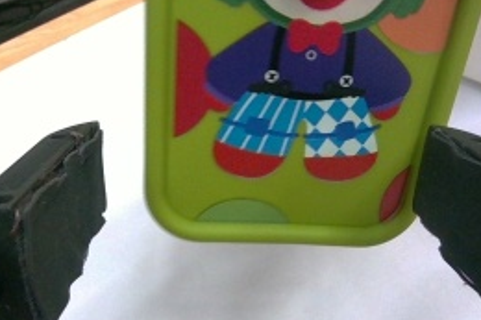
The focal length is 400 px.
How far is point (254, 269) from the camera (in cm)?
21.7
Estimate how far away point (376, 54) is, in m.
0.096
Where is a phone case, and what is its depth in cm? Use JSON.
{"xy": [306, 61], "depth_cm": 9.5}
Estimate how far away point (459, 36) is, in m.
0.095
